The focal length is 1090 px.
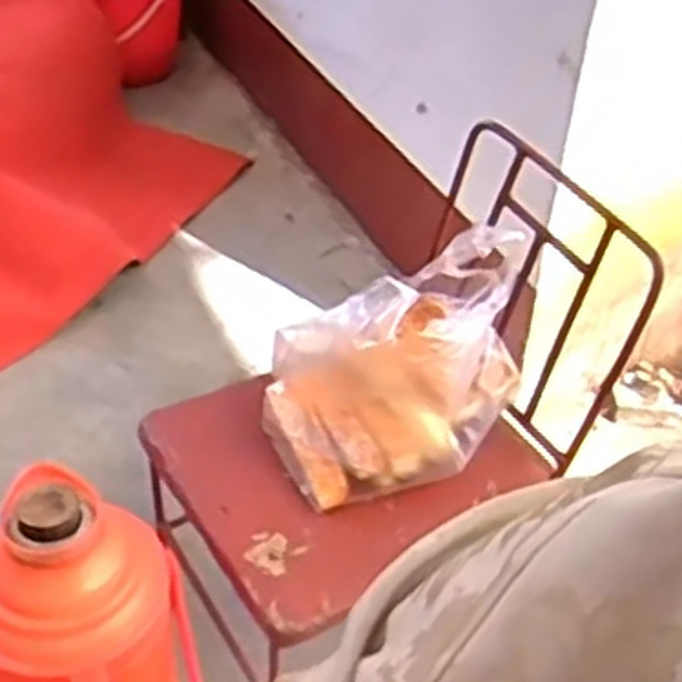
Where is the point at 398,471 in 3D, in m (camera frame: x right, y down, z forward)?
(0.049, 0.111, 0.927)

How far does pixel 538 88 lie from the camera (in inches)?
48.59

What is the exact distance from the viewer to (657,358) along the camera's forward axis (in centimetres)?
154.2

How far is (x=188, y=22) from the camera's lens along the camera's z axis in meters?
2.05

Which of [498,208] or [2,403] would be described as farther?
[2,403]

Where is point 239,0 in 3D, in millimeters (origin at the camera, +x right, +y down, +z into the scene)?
(-175, -589, 1888)

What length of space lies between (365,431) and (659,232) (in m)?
0.65

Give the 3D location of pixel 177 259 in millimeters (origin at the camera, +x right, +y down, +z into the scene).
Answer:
(-234, -116, 1563)

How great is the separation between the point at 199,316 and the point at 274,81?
501 mm

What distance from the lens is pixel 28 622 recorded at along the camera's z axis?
75.3 cm

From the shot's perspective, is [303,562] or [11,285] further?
[11,285]

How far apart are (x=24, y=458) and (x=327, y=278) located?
0.53 m

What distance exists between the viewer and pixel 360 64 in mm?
1589

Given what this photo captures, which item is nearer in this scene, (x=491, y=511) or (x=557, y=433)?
(x=491, y=511)

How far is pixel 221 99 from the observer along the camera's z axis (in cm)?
193.4

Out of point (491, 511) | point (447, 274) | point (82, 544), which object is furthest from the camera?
point (447, 274)

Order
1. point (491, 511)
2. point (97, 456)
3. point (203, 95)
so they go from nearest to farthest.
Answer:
point (491, 511) < point (97, 456) < point (203, 95)

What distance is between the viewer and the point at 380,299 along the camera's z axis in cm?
87.5

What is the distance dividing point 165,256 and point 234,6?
1.928ft

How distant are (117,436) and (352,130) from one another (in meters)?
0.64

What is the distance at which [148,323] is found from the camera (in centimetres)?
148.7

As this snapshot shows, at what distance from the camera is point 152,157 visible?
69.06 inches

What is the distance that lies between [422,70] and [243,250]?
1.386 ft
